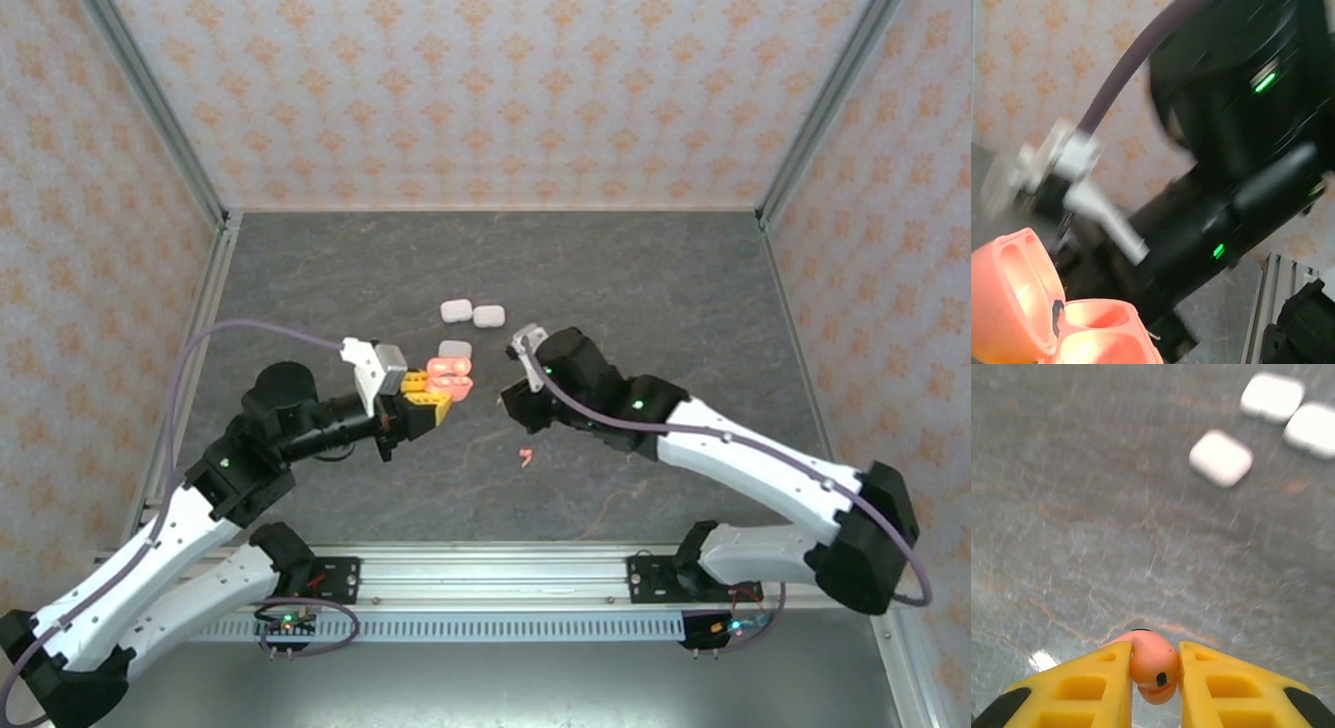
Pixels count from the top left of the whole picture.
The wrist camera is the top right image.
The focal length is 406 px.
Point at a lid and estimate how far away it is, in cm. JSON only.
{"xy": [994, 303], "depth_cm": 5.8}
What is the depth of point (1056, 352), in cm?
6.7
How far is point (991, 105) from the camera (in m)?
0.882
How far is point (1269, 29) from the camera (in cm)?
14.4
